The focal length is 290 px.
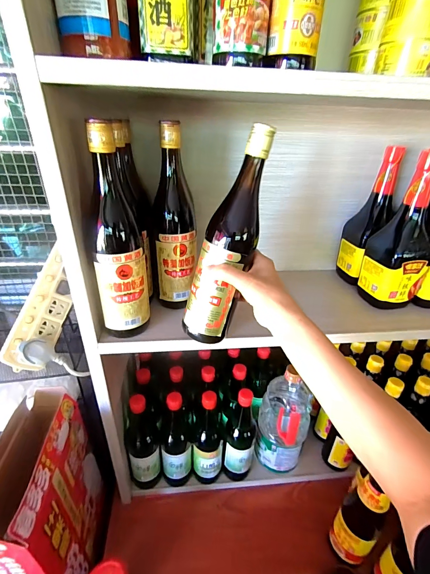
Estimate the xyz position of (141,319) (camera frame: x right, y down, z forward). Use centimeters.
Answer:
(-10.9, 4.8, 43.7)

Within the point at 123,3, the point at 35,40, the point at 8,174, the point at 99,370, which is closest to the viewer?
the point at 35,40

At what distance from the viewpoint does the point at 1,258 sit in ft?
2.100

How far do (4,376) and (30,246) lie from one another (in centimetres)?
27.7

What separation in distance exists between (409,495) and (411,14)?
55.5 centimetres

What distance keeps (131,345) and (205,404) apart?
217 millimetres

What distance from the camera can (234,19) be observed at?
0.338 metres

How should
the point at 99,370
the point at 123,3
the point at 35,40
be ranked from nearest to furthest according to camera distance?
the point at 35,40 < the point at 123,3 < the point at 99,370

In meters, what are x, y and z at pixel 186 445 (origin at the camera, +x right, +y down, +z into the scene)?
(-0.061, 0.337, 0.626)

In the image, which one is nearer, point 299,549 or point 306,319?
point 306,319

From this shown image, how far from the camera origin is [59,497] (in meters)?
0.446

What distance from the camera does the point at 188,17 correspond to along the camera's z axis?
346 millimetres

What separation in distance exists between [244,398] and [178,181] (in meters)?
0.424

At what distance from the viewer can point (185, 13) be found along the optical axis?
34.3 centimetres

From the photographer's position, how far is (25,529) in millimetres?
362

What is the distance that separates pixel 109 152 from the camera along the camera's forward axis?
34.6cm

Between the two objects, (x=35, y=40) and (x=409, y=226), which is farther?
(x=409, y=226)

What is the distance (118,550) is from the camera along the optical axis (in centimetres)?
60.6

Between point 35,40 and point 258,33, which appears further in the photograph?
point 258,33

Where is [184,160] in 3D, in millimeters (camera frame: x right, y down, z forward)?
(-55, -232, 540)

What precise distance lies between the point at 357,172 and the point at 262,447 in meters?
0.628

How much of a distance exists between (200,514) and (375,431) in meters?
0.529

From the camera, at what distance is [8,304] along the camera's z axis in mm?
713
